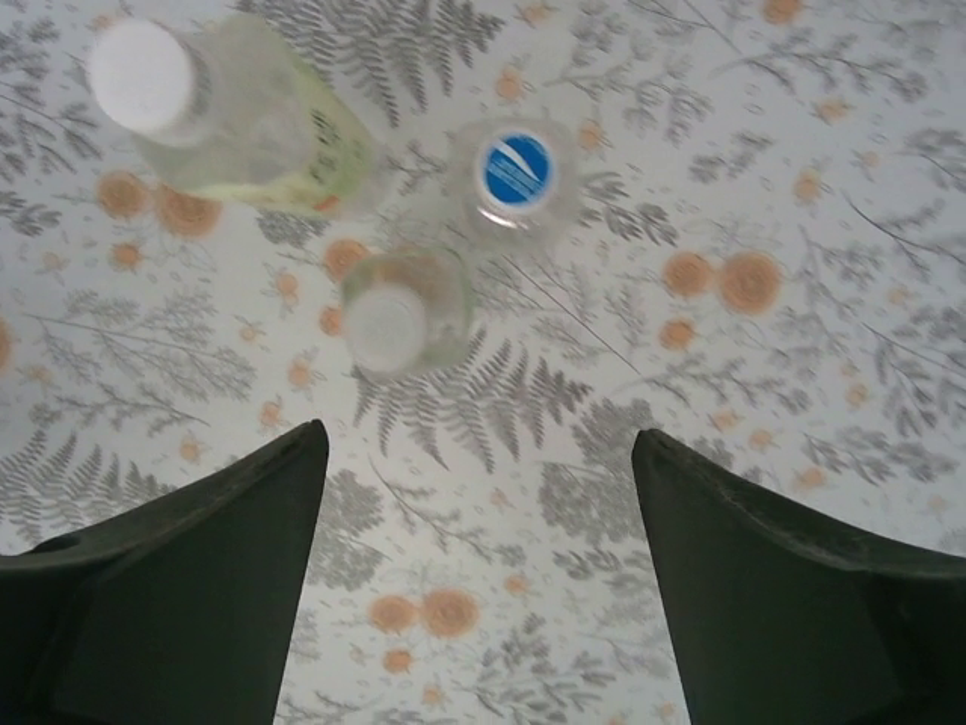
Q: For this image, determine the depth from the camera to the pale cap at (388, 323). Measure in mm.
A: Approximately 227 mm
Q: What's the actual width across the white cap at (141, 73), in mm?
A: Approximately 29 mm
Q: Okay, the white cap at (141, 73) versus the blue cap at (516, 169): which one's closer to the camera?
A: The white cap
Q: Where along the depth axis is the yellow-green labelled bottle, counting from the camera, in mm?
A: Approximately 192 mm
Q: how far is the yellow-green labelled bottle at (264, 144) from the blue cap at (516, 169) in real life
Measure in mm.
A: Approximately 85 mm
